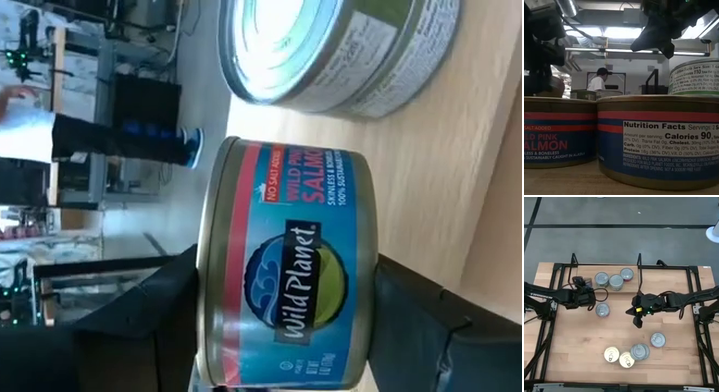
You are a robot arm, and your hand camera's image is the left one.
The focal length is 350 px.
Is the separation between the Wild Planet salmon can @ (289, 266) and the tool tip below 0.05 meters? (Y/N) Y
